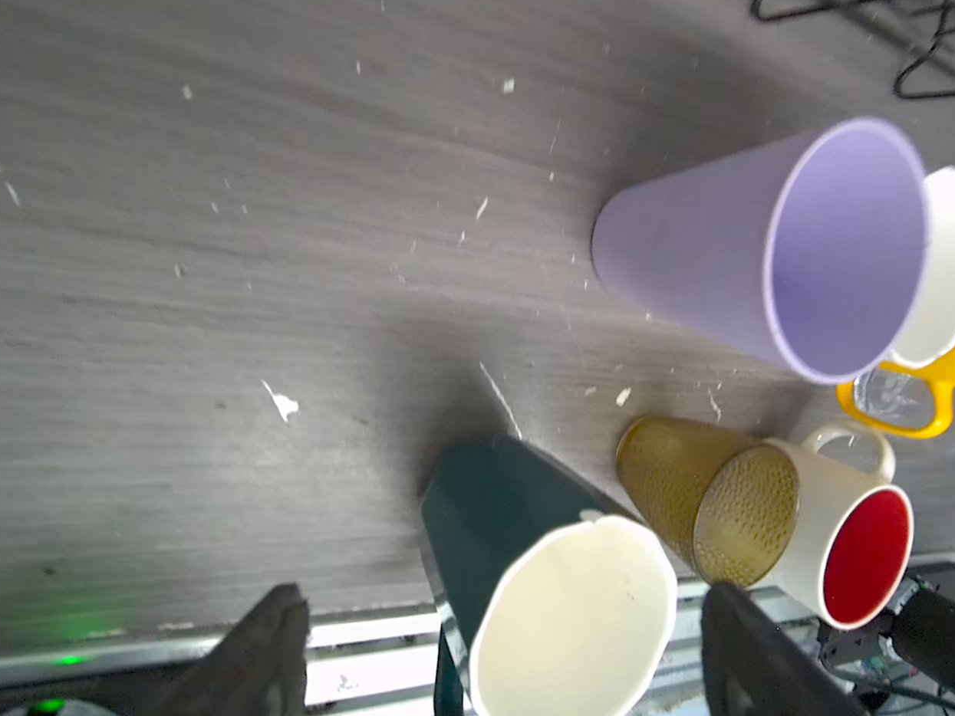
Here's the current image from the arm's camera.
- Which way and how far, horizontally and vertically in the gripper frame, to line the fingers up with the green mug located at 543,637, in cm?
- 2.0 cm to the right; 10.9 cm down
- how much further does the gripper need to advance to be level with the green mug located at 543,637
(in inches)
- 2.7 in
